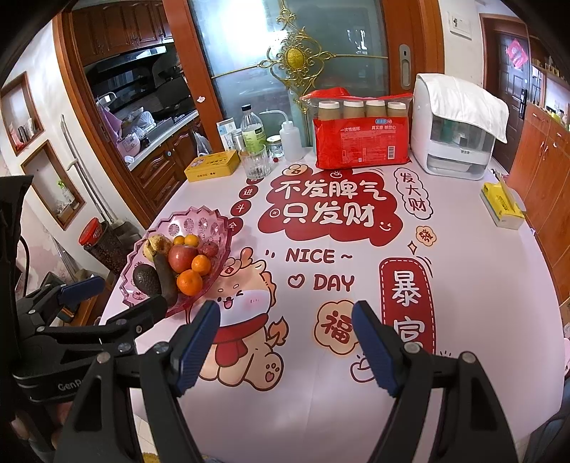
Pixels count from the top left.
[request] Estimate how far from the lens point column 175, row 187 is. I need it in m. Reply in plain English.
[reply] Point column 175, row 187 is at a depth of 1.574 m.
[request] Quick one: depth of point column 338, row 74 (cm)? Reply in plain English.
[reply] Relative to the camera, point column 338, row 74 sits at a depth of 52.3 cm.
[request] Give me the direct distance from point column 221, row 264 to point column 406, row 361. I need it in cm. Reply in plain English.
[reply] Straight-line distance, point column 221, row 264 to point column 406, row 361: 31.9 cm.
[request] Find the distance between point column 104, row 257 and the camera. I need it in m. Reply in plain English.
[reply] Point column 104, row 257 is at a depth of 1.080 m.
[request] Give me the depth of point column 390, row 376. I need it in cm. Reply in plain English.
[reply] In this image, the depth of point column 390, row 376 is roughly 6.8 cm.
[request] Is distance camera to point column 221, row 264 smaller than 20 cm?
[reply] No
